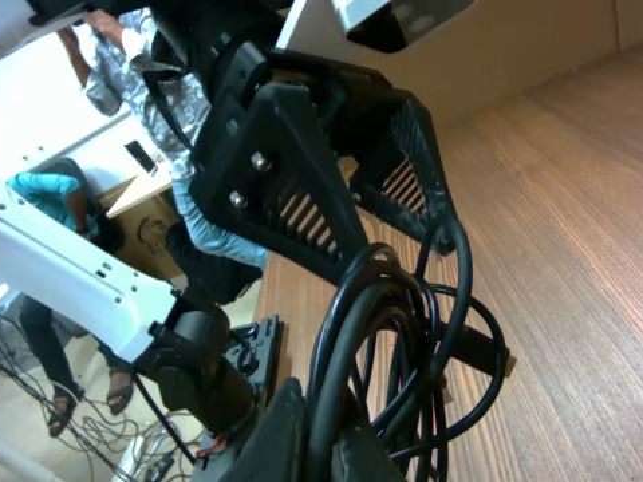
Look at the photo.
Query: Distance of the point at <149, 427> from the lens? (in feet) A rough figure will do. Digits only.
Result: 6
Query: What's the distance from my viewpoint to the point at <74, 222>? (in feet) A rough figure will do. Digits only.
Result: 8
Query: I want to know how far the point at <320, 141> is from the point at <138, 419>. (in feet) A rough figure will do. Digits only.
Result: 7
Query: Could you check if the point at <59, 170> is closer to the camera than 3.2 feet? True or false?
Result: false
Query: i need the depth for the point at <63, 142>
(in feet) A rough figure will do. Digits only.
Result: 8
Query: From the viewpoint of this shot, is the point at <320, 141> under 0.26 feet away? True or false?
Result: false
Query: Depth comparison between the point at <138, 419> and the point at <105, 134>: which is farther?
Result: point at <105, 134>
